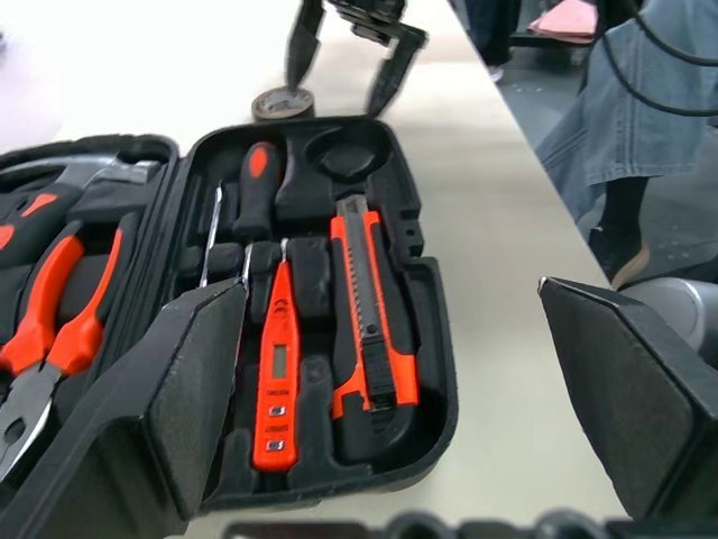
<question>Would you say the slim orange tester is wider than 3 centimeters?</question>
<answer>No.</answer>
